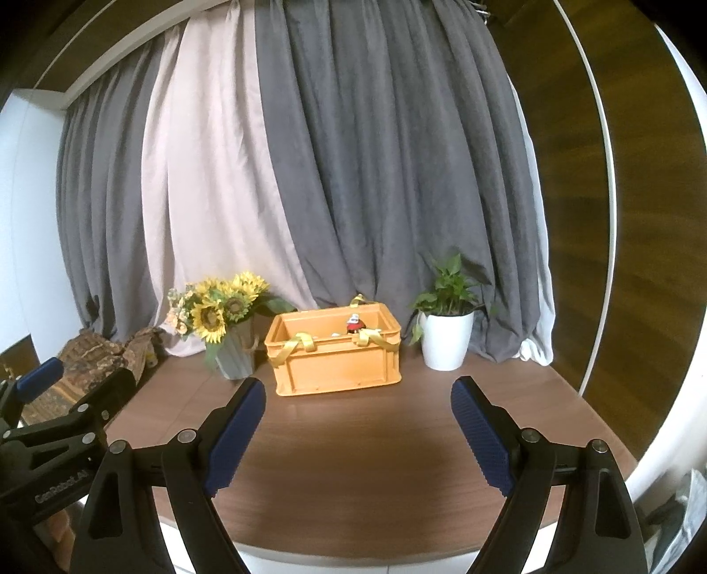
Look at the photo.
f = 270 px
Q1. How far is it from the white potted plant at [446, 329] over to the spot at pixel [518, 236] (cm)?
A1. 28.3cm.

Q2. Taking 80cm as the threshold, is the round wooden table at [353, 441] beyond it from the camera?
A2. No.

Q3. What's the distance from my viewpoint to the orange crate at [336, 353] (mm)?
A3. 569mm.

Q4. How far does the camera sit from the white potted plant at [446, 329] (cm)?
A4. 59.5cm.

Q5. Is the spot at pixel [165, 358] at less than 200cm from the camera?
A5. Yes.

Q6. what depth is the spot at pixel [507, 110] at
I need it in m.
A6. 0.459m.

